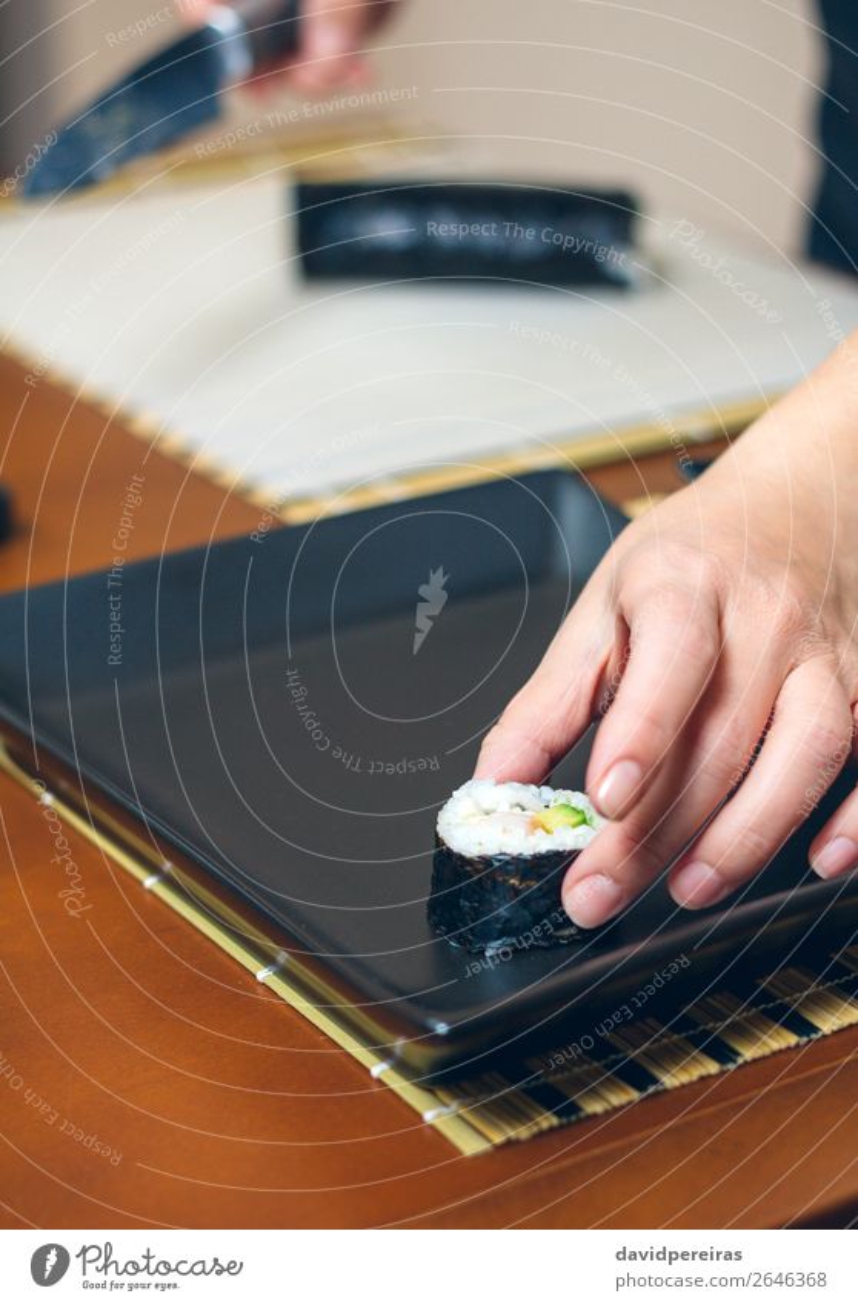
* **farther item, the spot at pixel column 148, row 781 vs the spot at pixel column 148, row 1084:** spot at pixel column 148, row 781
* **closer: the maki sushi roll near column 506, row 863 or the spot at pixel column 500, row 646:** maki sushi roll near column 506, row 863
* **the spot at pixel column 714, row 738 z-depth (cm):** 62.5
